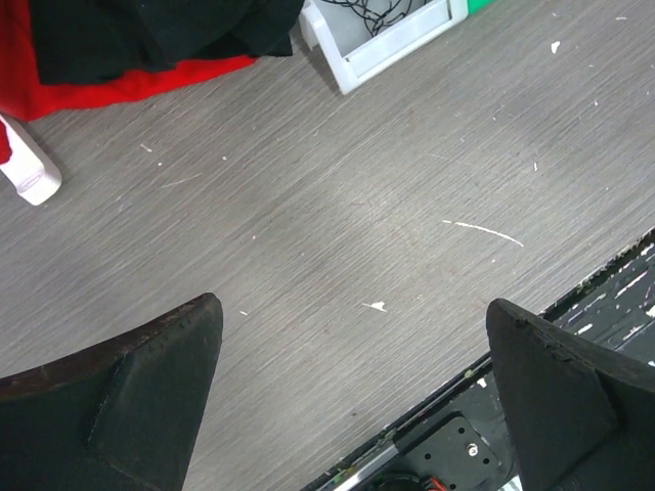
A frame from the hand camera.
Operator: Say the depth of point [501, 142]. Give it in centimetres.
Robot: 38.7 centimetres
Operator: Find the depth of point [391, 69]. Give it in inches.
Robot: 15.1 inches
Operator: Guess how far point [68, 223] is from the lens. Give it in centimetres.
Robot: 40.1 centimetres
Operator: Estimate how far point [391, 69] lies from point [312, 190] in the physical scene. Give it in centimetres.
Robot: 12.6 centimetres
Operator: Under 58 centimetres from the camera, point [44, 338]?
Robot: Yes
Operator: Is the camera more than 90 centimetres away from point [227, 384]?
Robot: No
